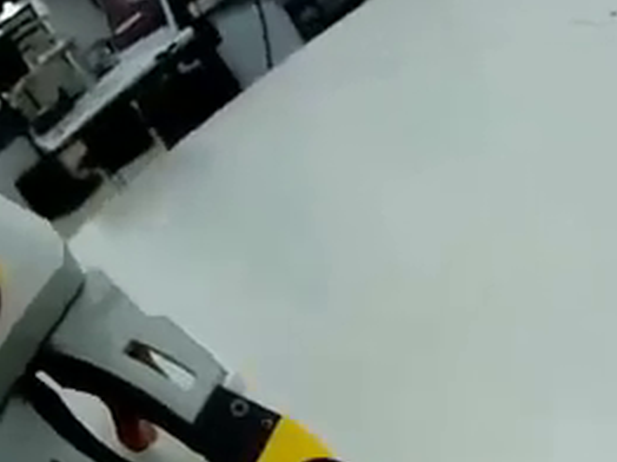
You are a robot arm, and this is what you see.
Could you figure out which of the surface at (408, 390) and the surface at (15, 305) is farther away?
surface at (408, 390)
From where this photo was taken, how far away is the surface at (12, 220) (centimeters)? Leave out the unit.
12.8
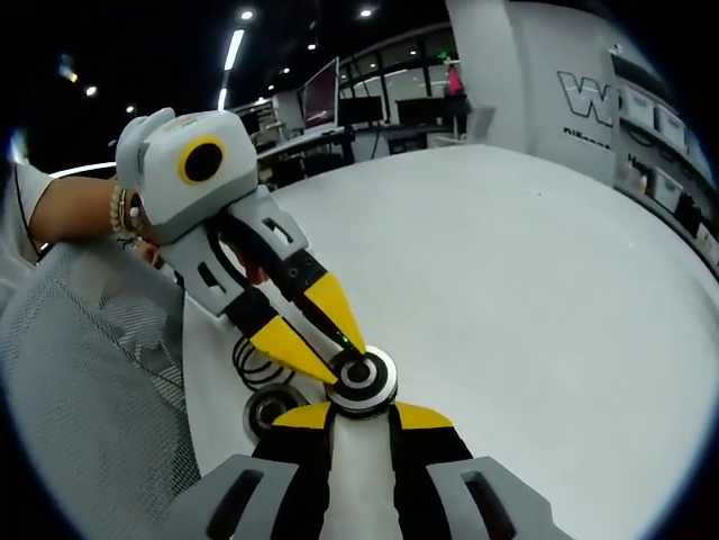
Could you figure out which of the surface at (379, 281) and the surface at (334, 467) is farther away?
surface at (379, 281)
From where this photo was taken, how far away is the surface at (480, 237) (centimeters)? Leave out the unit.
24.6
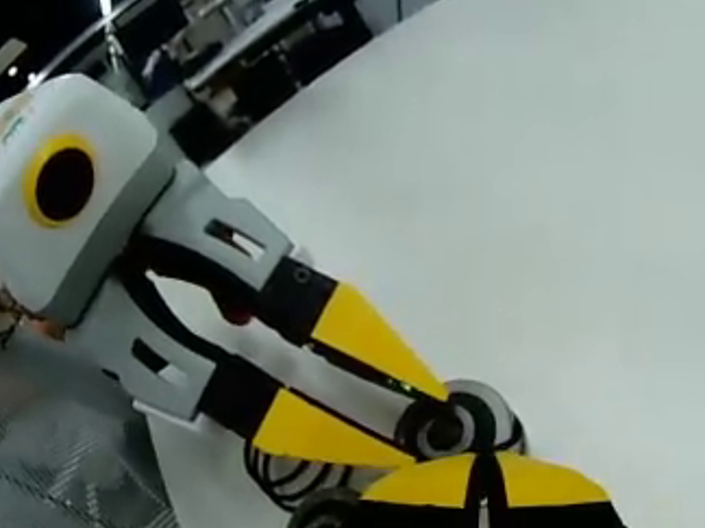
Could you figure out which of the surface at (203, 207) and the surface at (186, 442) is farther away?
surface at (186, 442)
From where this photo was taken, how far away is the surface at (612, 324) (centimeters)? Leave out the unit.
14.7
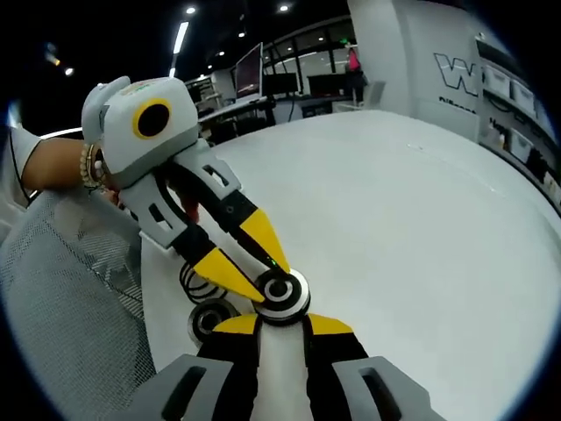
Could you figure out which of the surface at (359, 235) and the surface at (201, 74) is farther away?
surface at (201, 74)
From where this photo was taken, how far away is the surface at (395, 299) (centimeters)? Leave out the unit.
11.8
